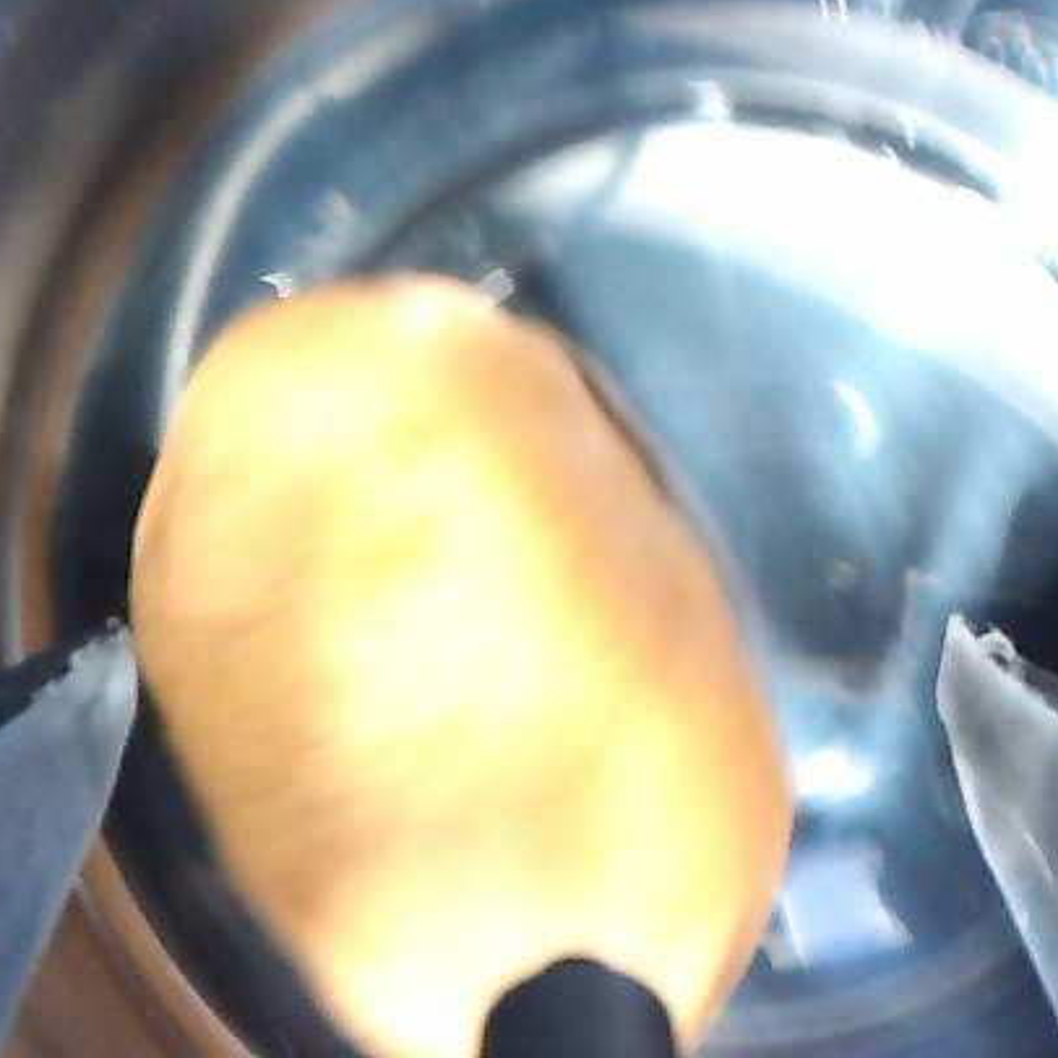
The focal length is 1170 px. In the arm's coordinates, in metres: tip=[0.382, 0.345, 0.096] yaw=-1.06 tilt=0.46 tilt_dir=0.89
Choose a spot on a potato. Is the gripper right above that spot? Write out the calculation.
Potato: pixel (452, 671)
Going straight down, the gripper lands at: (561, 655)
Error right in the image ~ -0.003 m
Error up in the image ~ 0.003 m
Image right, in the arm's axes = (cos(yaw), sin(yaw)) = (cos(-1.06), sin(-1.06)) = (0.489, -0.872)
Image up, in the arm's axes = (-sin(yaw), cos(yaw)) = (0.872, 0.489)
Move = error right * image right + error up * image up = -0.003 * (0.489, -0.872) + 0.003 * (0.872, 0.489) = (0.001, 0.004) m
Target = tip + move = (0.382, 0.345) + (0.001, 0.004) = (0.383, 0.349) m
Distance to move = sqrt(0.001**2 + 0.004**2) = 0.004 m
Lined up (within 0.02 m)? 0.004 < 0.02, so yes
